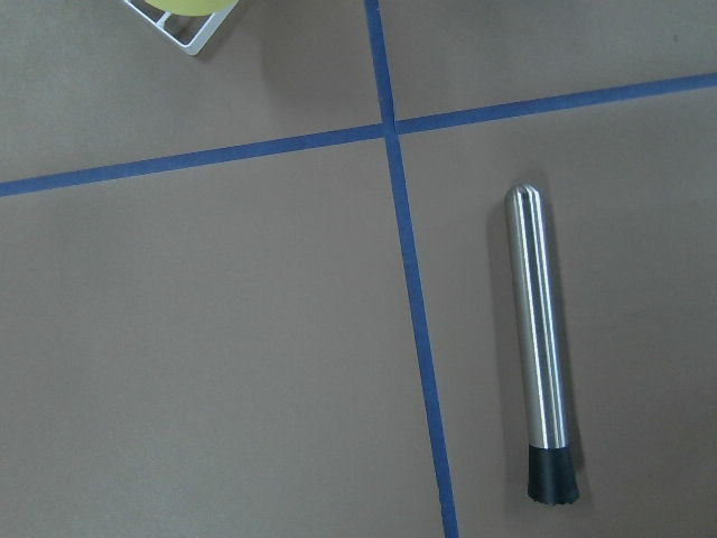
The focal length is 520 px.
Looking through the camera, pixel [236, 82] is about 14.3 in away.
The distance from pixel [56, 124] to pixel [478, 436] is 14.5 in.
The estimated distance from pixel [426, 250] to pixel [1, 385] is 12.4 in.
In this image, the depth of pixel [56, 124] is roughly 14.4 in.
Measured in 3D, the distance from pixel [236, 82] to pixel [457, 31] is 6.2 in.
In this image, the depth of pixel [478, 436] is roughly 14.2 in.
Pixel [174, 104] appears at a camera distance of 14.3 in.
